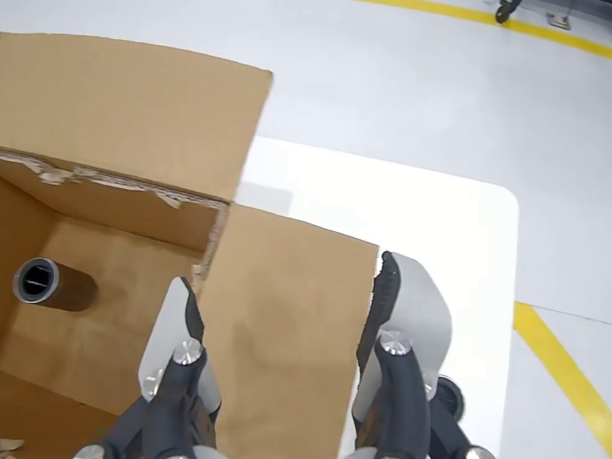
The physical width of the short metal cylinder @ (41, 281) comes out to 5.0 centimetres.
